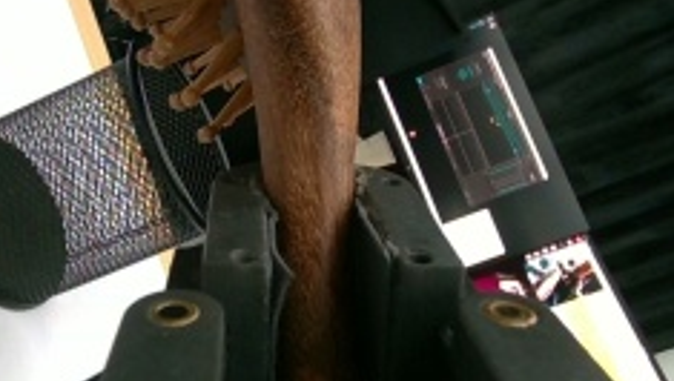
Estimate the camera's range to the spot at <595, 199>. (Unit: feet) 6.7
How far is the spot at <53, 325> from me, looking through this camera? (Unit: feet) 0.9
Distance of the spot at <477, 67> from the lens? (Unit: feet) 5.5
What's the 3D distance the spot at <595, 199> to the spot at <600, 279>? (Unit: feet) 1.5
